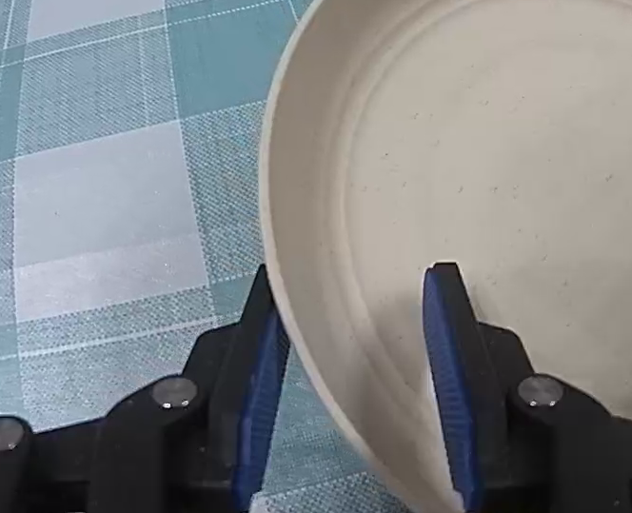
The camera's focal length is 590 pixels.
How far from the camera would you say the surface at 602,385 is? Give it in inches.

5.2 inches

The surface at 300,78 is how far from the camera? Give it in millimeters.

133 millimeters

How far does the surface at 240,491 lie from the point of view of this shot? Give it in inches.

3.0 inches

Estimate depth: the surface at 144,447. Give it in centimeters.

7.4 centimeters

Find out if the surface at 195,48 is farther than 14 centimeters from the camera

yes

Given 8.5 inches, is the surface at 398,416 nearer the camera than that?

yes

